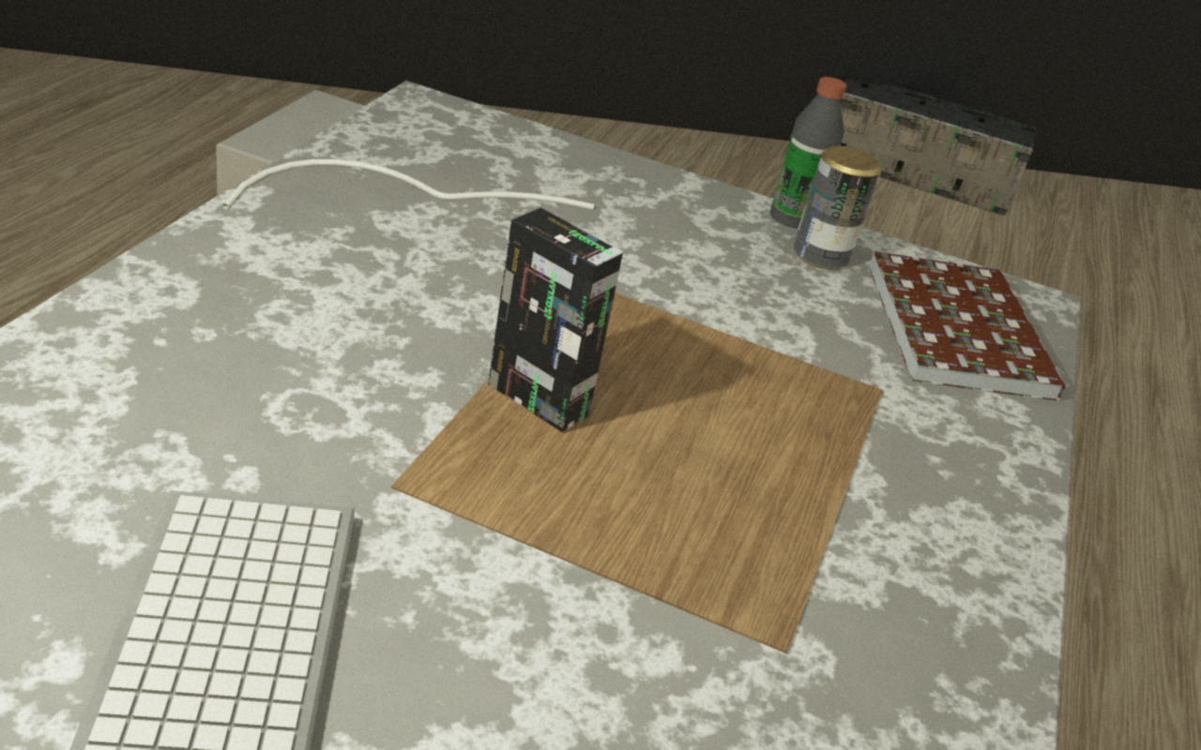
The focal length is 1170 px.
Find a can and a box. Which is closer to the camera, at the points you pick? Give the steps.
Can: pixel (836, 207), depth ≈ 125.1 cm
Box: pixel (553, 317), depth ≈ 93.3 cm
Depths: 93.3 < 125.1
Closer to the camera: box
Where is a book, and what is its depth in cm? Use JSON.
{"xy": [963, 327], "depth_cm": 120.5}
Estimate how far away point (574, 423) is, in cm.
98.8
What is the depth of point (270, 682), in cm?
71.1
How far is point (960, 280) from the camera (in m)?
1.289
